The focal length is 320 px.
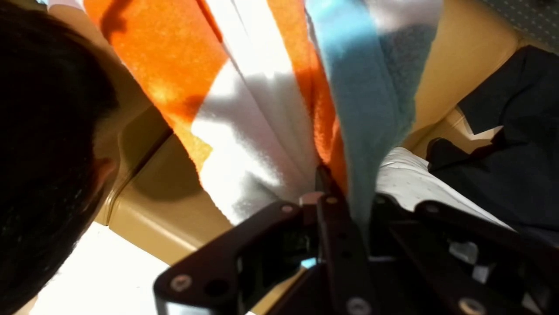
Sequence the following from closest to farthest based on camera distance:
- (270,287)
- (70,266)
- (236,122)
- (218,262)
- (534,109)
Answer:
(218,262)
(270,287)
(236,122)
(534,109)
(70,266)

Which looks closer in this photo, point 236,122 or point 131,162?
point 236,122

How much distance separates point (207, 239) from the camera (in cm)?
73.0

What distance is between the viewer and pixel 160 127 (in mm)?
788

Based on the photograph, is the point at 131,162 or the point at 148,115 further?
the point at 148,115

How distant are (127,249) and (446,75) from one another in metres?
1.03

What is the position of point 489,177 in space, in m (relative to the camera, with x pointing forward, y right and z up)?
(0.716, 0.465, -0.044)

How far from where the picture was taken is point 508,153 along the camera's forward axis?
2.252 feet

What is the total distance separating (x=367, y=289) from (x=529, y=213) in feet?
2.73

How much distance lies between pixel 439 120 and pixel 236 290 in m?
0.89

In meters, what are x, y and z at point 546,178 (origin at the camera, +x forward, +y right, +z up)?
(0.659, 0.545, -0.041)

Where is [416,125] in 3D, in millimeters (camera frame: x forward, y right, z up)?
(853, 360, 87)

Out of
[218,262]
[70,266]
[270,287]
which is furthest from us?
[70,266]

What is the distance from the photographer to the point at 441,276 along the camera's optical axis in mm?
78

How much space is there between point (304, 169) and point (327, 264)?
0.301ft

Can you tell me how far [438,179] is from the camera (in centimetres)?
78.8

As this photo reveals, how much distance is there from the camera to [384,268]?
0.09m

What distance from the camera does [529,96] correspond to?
69.7 cm

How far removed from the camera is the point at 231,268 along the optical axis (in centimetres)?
9.1

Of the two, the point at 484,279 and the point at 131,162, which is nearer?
the point at 484,279

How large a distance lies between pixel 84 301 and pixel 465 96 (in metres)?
1.46

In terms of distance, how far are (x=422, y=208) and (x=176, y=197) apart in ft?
2.26

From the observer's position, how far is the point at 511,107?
71.5 cm
